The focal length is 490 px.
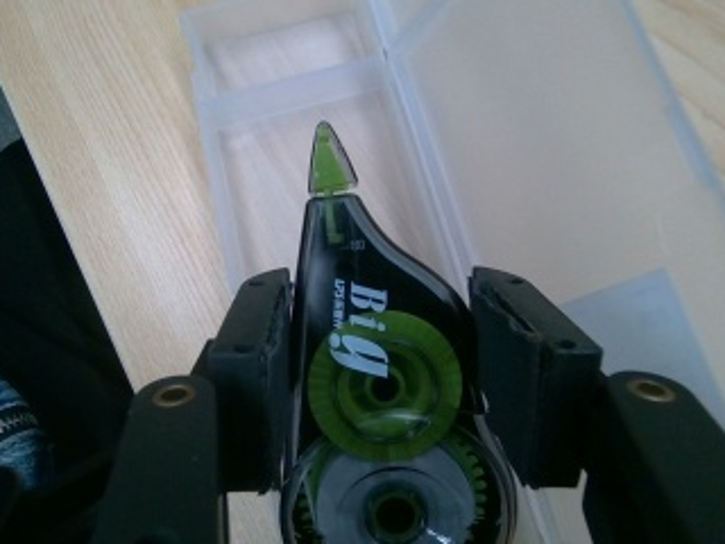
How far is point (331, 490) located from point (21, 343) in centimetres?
22.1

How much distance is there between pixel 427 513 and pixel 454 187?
12.5cm

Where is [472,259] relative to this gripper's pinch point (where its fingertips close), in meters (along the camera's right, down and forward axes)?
(0.036, -0.011, 0.066)

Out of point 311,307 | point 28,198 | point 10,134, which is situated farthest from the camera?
point 10,134

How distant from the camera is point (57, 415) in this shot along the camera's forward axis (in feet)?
0.733

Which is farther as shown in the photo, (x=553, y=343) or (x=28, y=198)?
(x=28, y=198)

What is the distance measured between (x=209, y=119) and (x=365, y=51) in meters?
0.070

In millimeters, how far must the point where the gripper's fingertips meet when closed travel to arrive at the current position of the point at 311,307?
24

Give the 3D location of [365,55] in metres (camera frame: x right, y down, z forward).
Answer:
(0.001, -0.089, 0.201)

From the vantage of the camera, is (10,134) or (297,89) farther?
(10,134)

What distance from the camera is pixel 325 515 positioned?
88 mm

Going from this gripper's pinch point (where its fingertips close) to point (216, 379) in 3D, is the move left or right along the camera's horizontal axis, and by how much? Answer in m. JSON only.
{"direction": "left", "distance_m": 0.025}

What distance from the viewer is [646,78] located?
196mm

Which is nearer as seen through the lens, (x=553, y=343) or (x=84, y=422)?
(x=553, y=343)

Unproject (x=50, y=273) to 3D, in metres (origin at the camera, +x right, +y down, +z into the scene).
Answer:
(-0.164, 0.001, 0.250)

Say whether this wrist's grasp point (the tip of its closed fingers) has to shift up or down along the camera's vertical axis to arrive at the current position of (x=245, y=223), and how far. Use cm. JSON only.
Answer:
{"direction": "up", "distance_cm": 2.5}

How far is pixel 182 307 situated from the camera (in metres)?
0.176

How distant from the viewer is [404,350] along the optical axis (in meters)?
0.091

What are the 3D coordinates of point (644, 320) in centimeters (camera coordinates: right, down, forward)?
(9.6, 1.7, 17.2)

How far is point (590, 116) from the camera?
192mm

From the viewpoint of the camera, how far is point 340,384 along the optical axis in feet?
0.296

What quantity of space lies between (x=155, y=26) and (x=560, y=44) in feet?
0.557

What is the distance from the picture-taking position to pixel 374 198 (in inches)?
7.29

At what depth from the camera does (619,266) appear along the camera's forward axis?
0.581 feet

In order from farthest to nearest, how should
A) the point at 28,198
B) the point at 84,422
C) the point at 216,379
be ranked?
the point at 28,198
the point at 84,422
the point at 216,379
